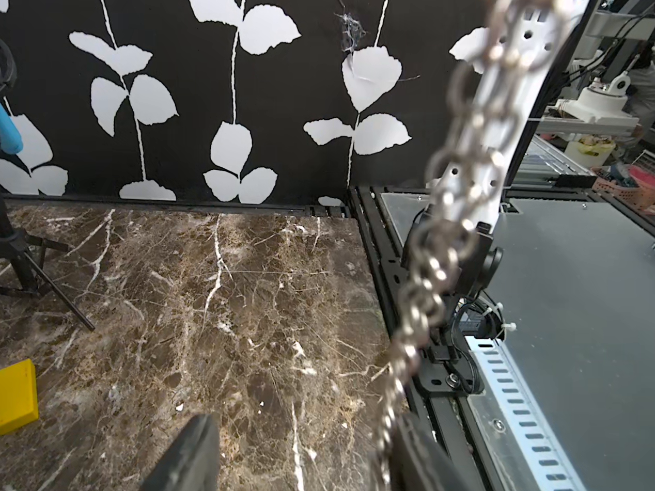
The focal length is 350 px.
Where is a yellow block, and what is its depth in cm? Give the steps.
Position in the image: (16, 398)
Edges: (11, 365), (17, 429)
Span in pixels = √((17 - 11)² + (429 - 365)²) = 64 px
Actual span ≈ 5.9 cm
Distance = focal length · actual span / span in pixels = 350 · 5.9 / 64 = 32.3 cm
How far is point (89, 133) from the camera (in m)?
0.618
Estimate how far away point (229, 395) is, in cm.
34.9
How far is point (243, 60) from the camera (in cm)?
56.2
